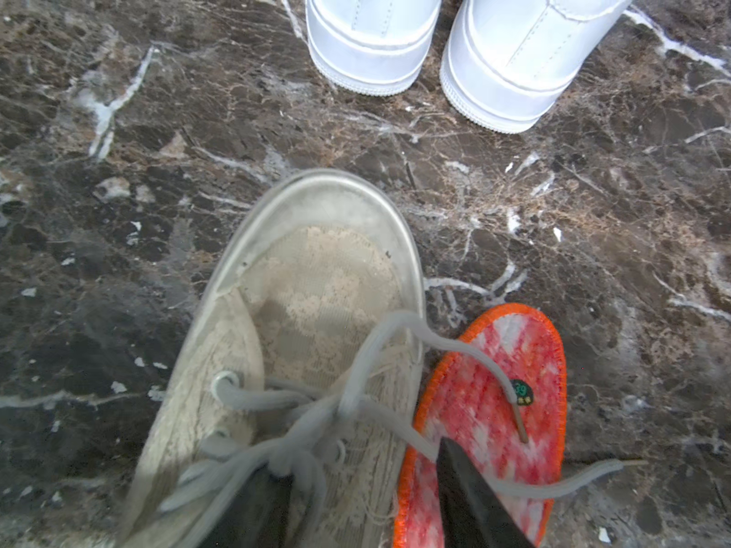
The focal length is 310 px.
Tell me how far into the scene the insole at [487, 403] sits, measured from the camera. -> Its depth is about 158 mm.
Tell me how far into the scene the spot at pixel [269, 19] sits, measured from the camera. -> Its depth is about 195 mm.
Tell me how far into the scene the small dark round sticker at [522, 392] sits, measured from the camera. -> Its depth is about 163 mm.
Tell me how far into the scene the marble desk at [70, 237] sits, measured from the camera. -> Its depth is about 151 mm.
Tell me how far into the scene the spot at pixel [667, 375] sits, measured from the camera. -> Its depth is about 190 mm.
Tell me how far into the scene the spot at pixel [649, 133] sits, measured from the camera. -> Its depth is about 229 mm.
